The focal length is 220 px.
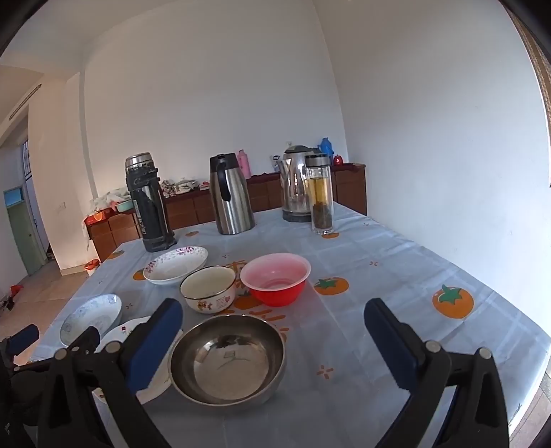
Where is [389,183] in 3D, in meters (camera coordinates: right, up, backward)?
(1.189, 0.433, -2.042)

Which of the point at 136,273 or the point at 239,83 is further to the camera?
the point at 239,83

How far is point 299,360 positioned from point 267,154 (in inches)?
104.04

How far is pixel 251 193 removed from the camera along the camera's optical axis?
239.0cm

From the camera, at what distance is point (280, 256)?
15.99 inches

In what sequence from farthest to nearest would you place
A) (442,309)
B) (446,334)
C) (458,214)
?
(458,214), (442,309), (446,334)

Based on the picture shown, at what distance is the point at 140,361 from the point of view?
0.192 ft

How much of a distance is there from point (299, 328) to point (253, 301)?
106 mm

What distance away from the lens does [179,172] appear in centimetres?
255.1

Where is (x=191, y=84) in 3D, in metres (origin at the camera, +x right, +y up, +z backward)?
(-1.048, 1.792, -2.226)

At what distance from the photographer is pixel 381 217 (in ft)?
7.59

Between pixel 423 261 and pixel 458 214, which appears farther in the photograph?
pixel 458 214

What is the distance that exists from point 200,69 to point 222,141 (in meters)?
1.07

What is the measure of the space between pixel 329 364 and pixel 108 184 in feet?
10.94

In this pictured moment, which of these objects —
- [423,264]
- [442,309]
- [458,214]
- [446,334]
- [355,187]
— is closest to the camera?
[446,334]

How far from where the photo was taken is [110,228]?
2172mm

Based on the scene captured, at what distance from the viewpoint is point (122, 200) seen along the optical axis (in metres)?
2.28

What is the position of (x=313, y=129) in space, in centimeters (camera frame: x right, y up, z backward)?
(48.7, 122.9, -264.2)

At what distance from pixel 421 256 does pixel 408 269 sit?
69mm

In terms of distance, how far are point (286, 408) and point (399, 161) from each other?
2164 mm

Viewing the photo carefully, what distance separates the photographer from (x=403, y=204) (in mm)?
1887

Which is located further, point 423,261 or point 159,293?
point 159,293

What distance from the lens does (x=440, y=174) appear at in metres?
1.34
